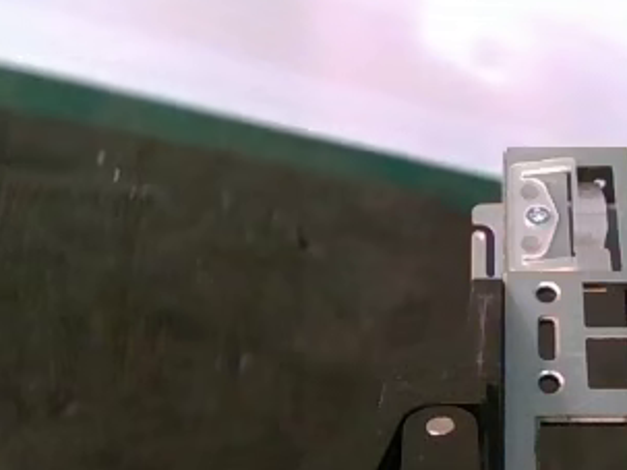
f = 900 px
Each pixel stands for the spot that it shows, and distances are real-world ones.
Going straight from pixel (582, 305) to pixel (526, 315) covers one centimetre.
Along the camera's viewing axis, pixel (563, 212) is seventeen centimetres out.
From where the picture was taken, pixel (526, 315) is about fifteen centimetres away.
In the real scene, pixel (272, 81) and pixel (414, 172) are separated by seventeen centimetres, point to point.
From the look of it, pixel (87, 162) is twenty-one centimetres from the camera.
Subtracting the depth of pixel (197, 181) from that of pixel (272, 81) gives eighteen centimetres.
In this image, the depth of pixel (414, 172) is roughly twenty-four centimetres.
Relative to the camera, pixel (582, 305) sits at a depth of fifteen centimetres.
